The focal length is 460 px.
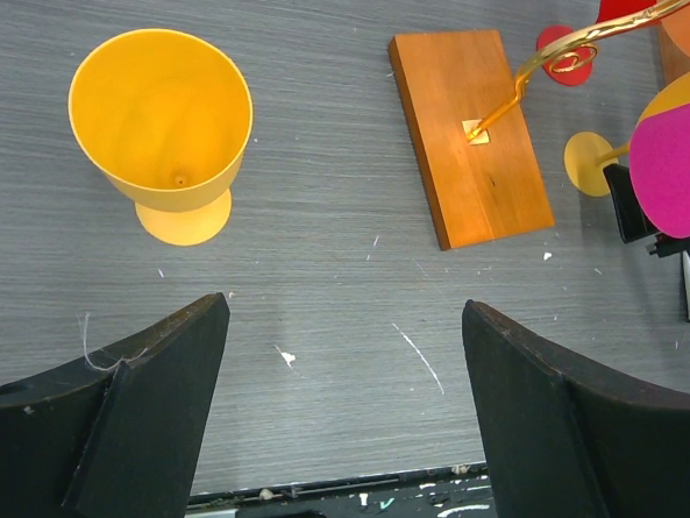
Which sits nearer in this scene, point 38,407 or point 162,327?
point 38,407

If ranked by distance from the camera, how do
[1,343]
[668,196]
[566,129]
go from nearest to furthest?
1. [668,196]
2. [1,343]
3. [566,129]

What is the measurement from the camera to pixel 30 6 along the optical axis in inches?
14.37

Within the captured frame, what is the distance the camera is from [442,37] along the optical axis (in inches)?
17.40

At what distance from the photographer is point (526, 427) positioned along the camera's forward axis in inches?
3.78

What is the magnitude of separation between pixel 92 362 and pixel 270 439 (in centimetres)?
30.0

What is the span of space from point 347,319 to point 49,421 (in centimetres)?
33.7

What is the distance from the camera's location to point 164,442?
0.330 feet

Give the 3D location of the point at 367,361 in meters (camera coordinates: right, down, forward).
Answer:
(0.019, 0.088, 0.394)

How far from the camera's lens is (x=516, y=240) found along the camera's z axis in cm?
45.4

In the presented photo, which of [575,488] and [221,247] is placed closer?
[575,488]

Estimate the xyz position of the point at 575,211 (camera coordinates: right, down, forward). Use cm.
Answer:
(24.6, -5.1, 48.0)

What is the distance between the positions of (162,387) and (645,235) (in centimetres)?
45.9

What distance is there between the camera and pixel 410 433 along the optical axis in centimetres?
39.4

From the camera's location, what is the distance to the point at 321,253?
0.40m

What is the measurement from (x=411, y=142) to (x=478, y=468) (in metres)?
0.31

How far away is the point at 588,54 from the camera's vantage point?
1.687ft

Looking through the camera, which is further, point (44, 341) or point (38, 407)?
point (44, 341)

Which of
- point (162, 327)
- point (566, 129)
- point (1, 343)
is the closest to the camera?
point (162, 327)

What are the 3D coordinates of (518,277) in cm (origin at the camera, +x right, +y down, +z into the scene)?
(17.2, 1.8, 44.8)

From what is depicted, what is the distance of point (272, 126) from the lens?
1.327ft

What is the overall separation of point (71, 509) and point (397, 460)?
1.161ft

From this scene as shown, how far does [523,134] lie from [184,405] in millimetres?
433
